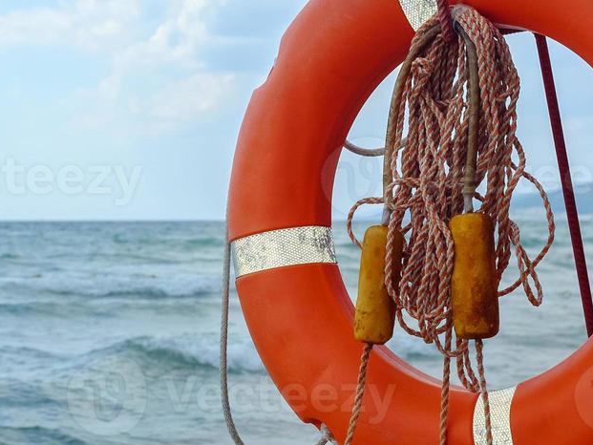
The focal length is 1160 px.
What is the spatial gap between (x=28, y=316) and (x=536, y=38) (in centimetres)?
992

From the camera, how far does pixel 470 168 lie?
6.79ft

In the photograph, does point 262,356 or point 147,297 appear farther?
point 147,297

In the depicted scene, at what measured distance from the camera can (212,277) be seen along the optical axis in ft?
55.1

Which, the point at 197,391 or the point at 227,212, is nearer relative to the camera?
the point at 227,212

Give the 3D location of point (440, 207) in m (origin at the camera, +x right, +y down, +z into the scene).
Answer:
(0.25, -0.03, 2.06)

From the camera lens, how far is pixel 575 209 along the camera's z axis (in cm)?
230

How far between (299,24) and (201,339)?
7581mm

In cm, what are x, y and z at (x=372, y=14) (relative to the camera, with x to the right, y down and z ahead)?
(14, -39, 220)

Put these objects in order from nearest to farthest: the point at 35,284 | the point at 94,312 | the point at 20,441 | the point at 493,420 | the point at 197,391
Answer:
the point at 493,420 → the point at 20,441 → the point at 197,391 → the point at 94,312 → the point at 35,284

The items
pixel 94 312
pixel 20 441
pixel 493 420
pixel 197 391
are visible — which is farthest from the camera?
pixel 94 312

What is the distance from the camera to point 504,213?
2066 mm

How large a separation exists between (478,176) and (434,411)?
429 mm

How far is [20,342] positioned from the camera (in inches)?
378

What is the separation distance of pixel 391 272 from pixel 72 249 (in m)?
23.2

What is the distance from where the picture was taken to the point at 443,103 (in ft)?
6.95

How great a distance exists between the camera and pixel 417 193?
2.07 m

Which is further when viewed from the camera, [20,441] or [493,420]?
[20,441]

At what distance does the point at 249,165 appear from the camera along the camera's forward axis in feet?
7.55

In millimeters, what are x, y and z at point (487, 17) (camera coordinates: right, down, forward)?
(342, -370, 2136)

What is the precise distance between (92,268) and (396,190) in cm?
1680

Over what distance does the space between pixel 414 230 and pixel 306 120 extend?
1.13 ft

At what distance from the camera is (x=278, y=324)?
2242 millimetres
